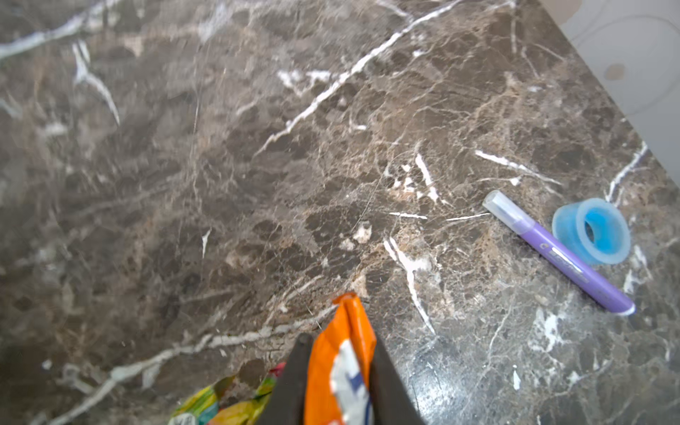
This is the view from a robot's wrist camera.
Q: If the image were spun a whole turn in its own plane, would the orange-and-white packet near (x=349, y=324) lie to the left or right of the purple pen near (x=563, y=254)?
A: Left
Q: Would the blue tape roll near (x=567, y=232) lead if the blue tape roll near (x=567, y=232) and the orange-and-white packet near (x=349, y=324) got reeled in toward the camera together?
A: No
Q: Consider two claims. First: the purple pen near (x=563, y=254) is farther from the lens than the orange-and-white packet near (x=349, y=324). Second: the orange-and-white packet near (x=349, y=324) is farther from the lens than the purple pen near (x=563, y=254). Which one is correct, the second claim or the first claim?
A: The first claim
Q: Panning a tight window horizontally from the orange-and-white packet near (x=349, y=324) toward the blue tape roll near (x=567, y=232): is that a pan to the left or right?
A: Right
